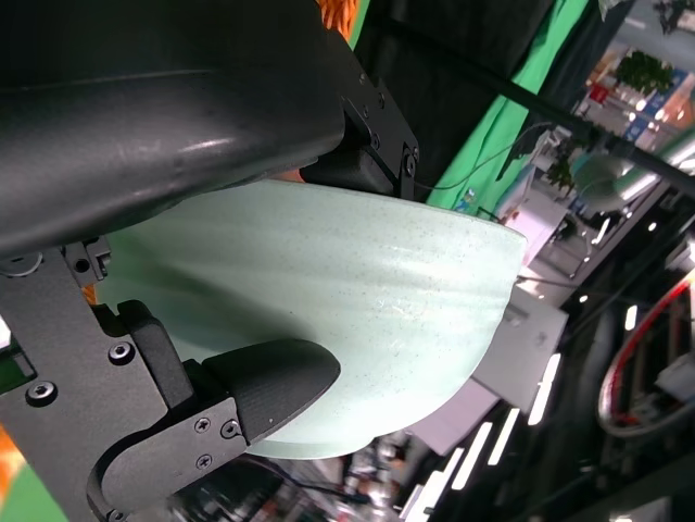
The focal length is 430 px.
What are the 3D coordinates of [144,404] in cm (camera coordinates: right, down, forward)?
(-3.4, 2.3, 6.9)

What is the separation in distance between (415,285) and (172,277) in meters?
0.062

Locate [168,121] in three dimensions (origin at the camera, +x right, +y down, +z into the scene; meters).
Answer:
(-0.023, -0.017, 0.052)

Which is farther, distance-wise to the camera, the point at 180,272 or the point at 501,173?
the point at 501,173

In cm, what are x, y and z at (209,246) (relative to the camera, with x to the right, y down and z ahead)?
(-3.6, -0.4, 10.4)

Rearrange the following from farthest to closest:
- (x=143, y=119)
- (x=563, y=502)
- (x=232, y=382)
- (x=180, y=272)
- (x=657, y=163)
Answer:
(x=563, y=502)
(x=657, y=163)
(x=180, y=272)
(x=232, y=382)
(x=143, y=119)

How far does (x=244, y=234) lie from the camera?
10.3 cm

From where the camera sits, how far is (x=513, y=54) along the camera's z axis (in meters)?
0.666

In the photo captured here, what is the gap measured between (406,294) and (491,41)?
685mm

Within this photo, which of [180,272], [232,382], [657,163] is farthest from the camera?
[657,163]

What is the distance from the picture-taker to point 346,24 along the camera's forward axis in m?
0.281

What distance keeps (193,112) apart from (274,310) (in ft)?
0.212

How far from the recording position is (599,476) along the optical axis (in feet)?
11.200

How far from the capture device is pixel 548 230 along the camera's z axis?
71.30 inches

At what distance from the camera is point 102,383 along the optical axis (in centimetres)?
6.4

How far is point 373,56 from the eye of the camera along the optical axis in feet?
2.463

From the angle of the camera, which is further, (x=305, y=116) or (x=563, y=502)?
(x=563, y=502)

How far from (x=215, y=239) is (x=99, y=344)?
44 millimetres

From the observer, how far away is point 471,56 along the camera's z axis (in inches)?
27.02

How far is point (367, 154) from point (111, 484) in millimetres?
86

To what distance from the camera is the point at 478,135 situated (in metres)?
0.775

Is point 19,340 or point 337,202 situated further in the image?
point 337,202

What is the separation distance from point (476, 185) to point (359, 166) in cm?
98.6
